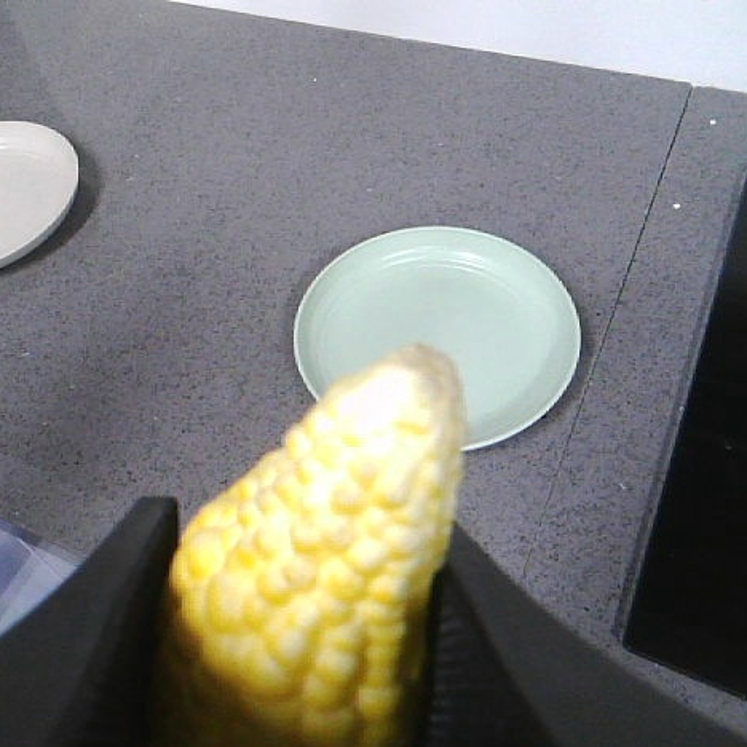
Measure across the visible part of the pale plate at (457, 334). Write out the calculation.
Actual size ≈ 19.4 cm
Edges: (312, 283), (571, 374)
Size in pixels = √((571 - 312)² + (374 - 283)²) = 275 px
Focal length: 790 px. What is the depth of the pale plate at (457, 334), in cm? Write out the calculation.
Depth = focal length × actual size / size in pixels = 790 × 19.4 / 275 = 55.7 cm
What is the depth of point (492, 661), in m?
0.076
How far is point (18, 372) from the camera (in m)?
0.620
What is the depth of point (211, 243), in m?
0.669
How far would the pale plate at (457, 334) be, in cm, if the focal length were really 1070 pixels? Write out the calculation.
Depth = focal length × actual size / size in pixels = 1070 × 19.4 / 275 = 75.5 cm
